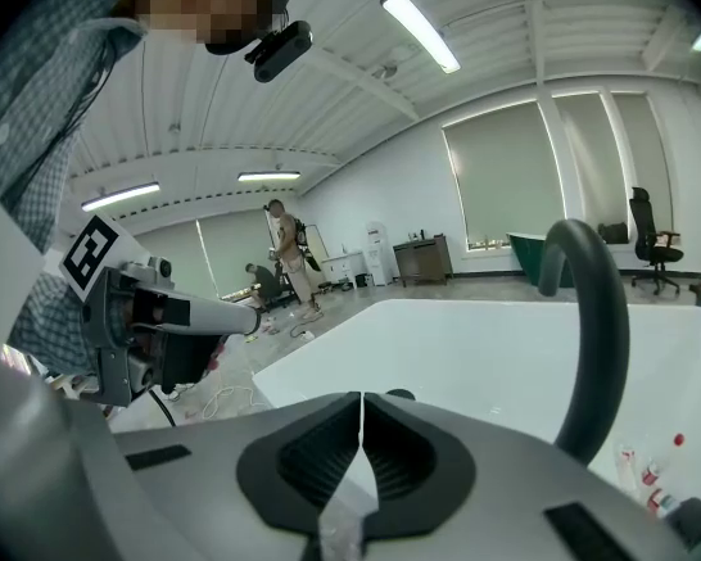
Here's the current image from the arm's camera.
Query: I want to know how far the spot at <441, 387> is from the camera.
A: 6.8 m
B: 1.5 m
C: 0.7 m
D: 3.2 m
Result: C
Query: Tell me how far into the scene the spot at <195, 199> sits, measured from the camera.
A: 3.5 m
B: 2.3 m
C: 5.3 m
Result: A
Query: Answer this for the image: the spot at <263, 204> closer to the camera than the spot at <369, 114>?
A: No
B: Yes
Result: A
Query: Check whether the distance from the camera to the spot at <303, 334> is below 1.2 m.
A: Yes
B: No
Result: B
